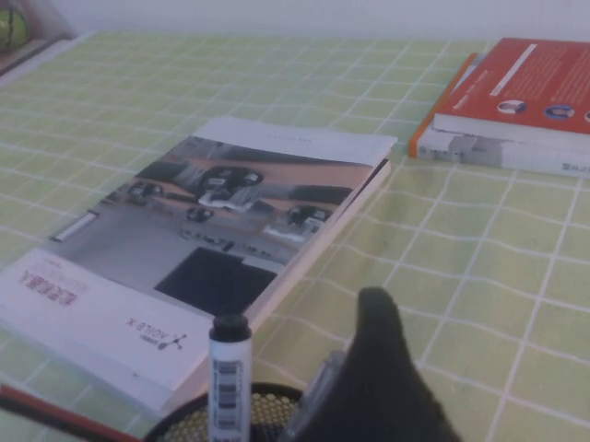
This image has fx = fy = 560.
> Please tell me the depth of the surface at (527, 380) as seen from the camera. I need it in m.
0.076 meters.
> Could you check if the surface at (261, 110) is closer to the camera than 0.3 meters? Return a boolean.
False
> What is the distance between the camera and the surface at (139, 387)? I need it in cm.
32.5 centimeters.
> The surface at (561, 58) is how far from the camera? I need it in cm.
52.9 centimeters.
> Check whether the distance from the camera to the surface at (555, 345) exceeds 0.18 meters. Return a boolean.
False
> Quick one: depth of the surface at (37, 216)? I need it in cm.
55.4 centimeters.
